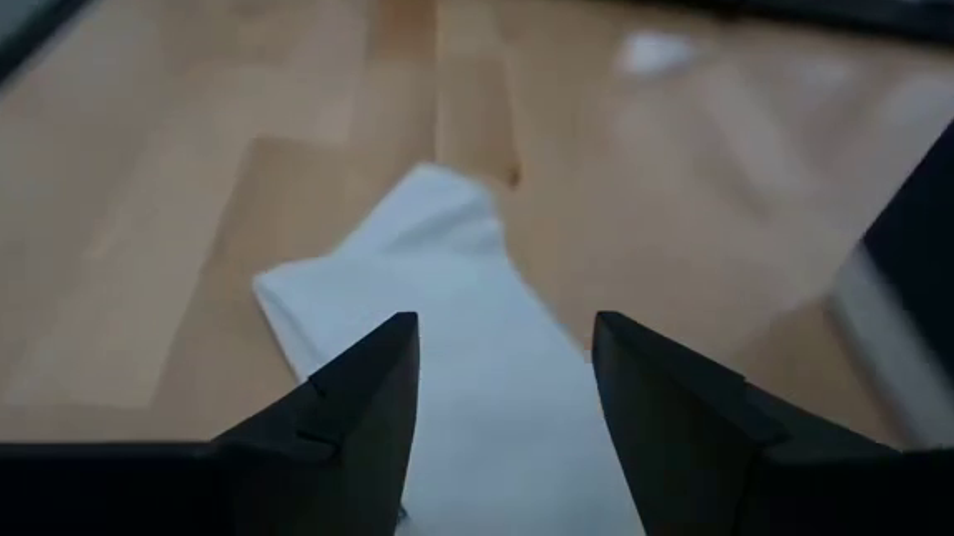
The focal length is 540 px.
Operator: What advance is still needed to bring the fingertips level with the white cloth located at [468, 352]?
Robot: 7.5cm
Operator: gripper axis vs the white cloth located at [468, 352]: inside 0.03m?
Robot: no
